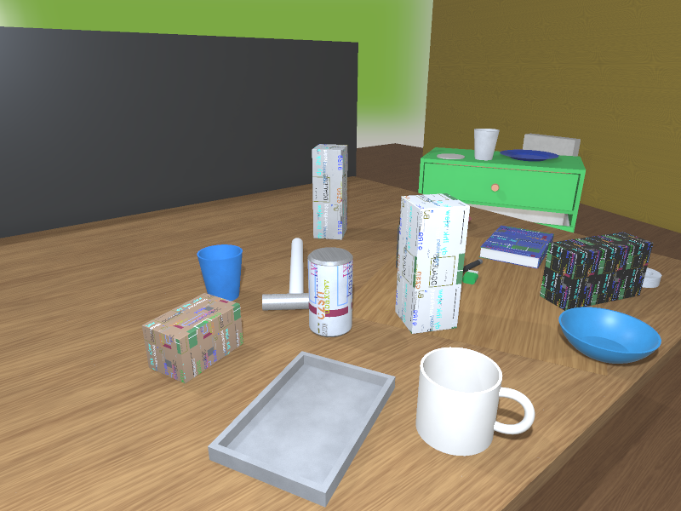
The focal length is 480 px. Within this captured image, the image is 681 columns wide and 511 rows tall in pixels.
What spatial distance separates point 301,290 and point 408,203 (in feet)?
0.81

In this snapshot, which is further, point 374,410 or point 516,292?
point 516,292

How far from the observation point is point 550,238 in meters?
1.07

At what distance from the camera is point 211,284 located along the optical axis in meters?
0.80

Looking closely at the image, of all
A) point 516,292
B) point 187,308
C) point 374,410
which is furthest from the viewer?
point 516,292

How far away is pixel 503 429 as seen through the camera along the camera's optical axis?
0.51 meters

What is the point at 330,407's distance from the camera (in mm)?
565

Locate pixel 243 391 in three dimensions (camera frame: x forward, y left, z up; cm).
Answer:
(59.7, 12.0, -16.9)

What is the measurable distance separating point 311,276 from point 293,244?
33.8 centimetres

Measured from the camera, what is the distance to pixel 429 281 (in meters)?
0.70

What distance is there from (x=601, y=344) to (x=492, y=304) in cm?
17.7

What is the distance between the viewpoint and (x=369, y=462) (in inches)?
19.31

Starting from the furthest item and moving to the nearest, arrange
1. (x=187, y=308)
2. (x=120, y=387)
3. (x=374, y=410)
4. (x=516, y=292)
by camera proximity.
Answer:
(x=516, y=292)
(x=187, y=308)
(x=120, y=387)
(x=374, y=410)

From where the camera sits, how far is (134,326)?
2.437ft

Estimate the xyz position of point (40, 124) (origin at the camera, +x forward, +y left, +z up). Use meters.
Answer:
(1.102, 0.690, 0.300)

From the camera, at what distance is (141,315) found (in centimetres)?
77.6

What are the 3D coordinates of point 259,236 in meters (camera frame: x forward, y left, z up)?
(1.137, 0.193, 0.045)

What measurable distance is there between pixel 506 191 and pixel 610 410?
123.7 cm

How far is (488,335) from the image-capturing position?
722mm

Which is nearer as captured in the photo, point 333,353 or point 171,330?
point 171,330

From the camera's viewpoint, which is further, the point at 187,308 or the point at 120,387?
the point at 187,308

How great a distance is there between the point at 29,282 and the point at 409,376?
0.73m

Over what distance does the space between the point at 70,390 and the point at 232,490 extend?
277mm
